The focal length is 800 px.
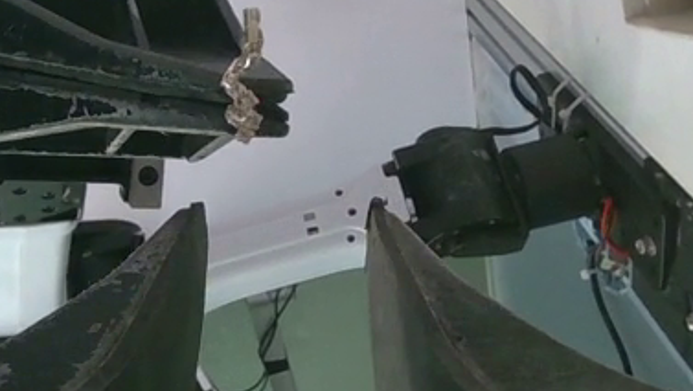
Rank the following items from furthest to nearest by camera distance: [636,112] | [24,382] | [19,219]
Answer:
[636,112], [19,219], [24,382]

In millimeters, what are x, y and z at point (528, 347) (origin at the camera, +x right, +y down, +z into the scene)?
(19, 16, 86)

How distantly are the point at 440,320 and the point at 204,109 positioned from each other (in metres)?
0.080

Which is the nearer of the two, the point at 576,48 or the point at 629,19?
the point at 629,19

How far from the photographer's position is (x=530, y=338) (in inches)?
3.56

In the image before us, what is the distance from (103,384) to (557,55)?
0.598 m

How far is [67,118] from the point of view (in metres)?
0.166

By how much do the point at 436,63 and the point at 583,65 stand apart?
0.301 m

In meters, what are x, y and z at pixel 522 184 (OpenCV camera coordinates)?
(0.122, -0.009, 0.564)

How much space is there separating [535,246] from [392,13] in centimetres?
27.8

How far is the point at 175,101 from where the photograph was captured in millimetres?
156

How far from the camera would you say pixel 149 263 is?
109 millimetres

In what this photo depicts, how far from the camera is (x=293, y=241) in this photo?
21.76 inches

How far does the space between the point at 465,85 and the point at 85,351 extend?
2.758ft

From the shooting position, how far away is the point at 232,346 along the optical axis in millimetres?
1000

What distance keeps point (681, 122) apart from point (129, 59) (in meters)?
0.389

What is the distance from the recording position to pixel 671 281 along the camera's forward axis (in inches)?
20.75

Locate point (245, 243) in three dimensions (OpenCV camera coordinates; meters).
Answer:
(-0.072, 0.033, 0.559)

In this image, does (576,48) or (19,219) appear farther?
(576,48)

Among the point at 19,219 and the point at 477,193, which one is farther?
the point at 477,193

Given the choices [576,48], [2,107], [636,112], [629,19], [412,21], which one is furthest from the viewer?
[412,21]

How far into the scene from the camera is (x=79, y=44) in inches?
6.37

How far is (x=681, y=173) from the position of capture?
0.483 metres
